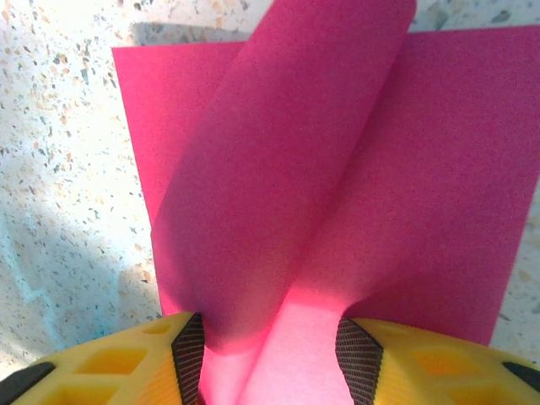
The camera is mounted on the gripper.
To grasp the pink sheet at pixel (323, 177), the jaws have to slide right.
